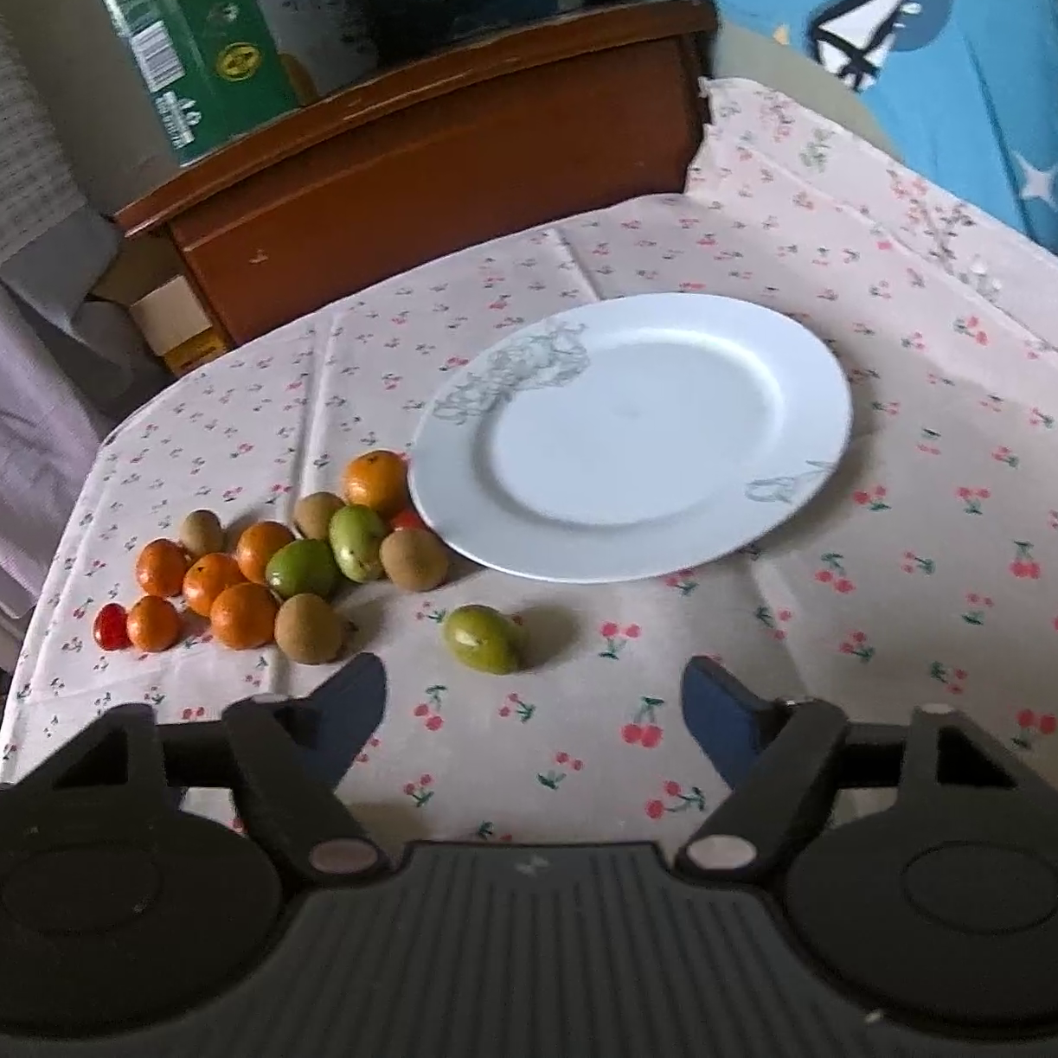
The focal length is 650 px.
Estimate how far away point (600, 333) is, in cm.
35.2
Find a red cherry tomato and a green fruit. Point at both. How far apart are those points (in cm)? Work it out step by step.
Red cherry tomato: at (109, 626), depth ~ 29.7 cm
Green fruit: at (484, 638), depth ~ 22.1 cm
Gap across the image ~ 21.8 cm
Depth gap = 29.7 - 22.1 = 7.6 cm
Distance = sqrt(gap across the image**2 + depth gap**2) = sqrt(21.8**2 + 7.6**2) = 23.1 cm
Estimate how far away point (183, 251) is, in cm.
45.3
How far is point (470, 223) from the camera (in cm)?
48.3
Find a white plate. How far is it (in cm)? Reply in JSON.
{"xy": [624, 439], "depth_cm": 29.4}
